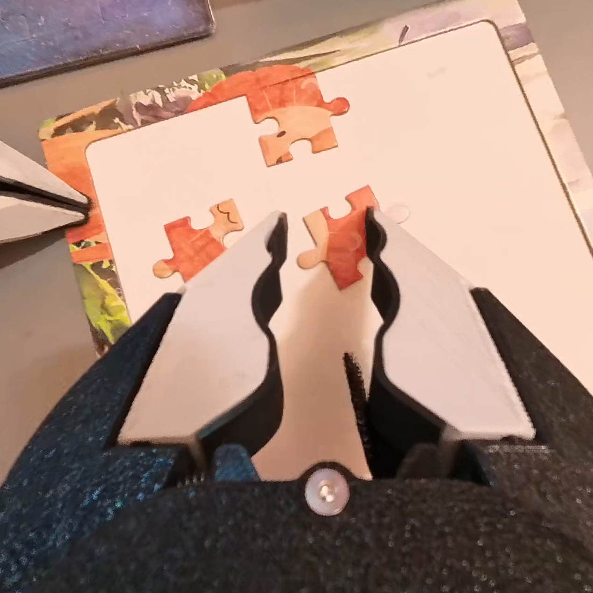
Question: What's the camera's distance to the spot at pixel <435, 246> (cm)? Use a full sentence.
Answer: In this image, the depth of the spot at pixel <435, 246> is roughly 15 centimetres.

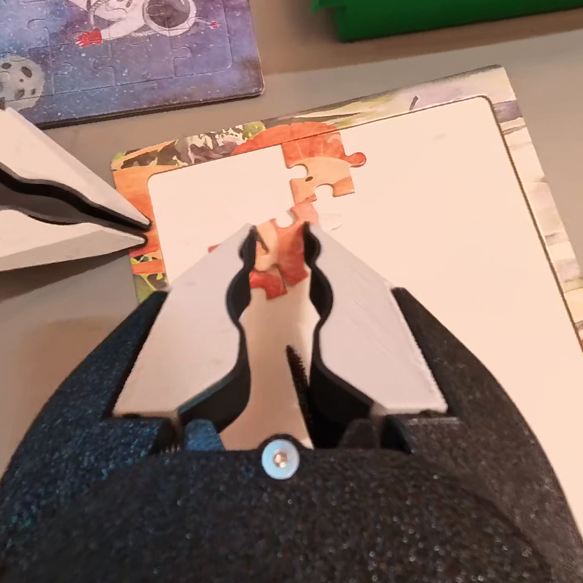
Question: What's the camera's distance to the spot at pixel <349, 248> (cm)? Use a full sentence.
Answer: In this image, the depth of the spot at pixel <349, 248> is roughly 16 centimetres.

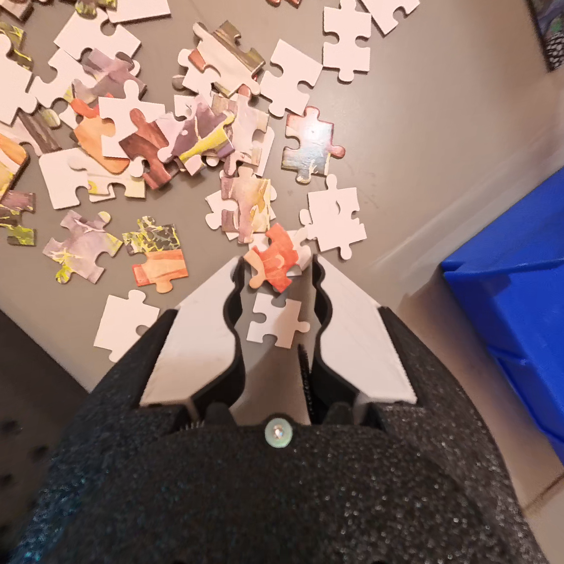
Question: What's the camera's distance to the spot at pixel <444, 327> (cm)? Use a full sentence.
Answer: In this image, the depth of the spot at pixel <444, 327> is roughly 18 centimetres.

